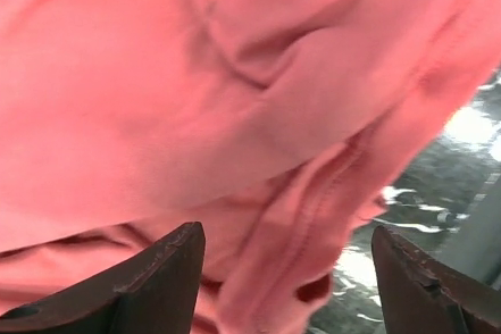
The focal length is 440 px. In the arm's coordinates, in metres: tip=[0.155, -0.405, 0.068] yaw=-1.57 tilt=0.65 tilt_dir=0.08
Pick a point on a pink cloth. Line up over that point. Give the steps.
Pink cloth: at (147, 69)
Going straight down, the gripper lands at: (294, 210)
Error right in the image ≈ -0.064 m
Error up in the image ≈ 0.057 m
Image right, in the arm's axes = (cos(yaw), sin(yaw)) = (cos(-1.57), sin(-1.57)) = (0.001, -1.000)
Image up, in the arm's axes = (-sin(yaw), cos(yaw)) = (1.000, 0.001)
Move = error right × image right + error up × image up = -0.064 × (0.001, -1.000) + 0.057 × (1.000, 0.001) = (0.057, 0.064) m
Goal = tip + move = (0.155, -0.405) + (0.057, 0.064) = (0.212, -0.341) m
Length of the move = √(0.057² + 0.064²) = 0.086 m
Already lined up (within 0.02 m)? 0.086 ≥ 0.02, so no
